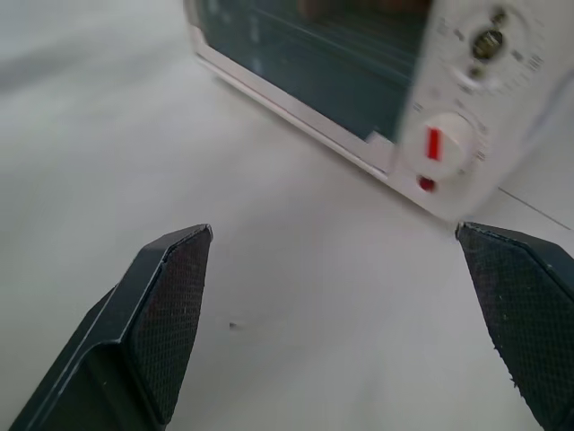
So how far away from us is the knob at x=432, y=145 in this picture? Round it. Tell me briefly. Close to 20 centimeters.
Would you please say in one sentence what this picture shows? The picture shows a white toaster oven on a pale surface, seen from between the two dark fingers of a gripper.
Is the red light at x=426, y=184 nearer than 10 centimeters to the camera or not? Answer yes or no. no
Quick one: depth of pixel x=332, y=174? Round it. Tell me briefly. Roughly 30 centimeters.
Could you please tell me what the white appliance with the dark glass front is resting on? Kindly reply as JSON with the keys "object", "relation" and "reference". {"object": "white appliance with a dark glass front", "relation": "on", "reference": "white surface"}
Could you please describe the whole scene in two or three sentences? A white, slightly blurry toaster oven with a dark glass door stands on a pale, mostly bare surface at the top of the view. Its control panel has a white knob with a red mark, and above that a dial whose metal centre is exposed. Two dark gripper fingers with textured inner faces reach in from the lower left and the right.
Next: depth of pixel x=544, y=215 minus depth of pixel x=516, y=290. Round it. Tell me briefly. My estimate is 20 centimeters.
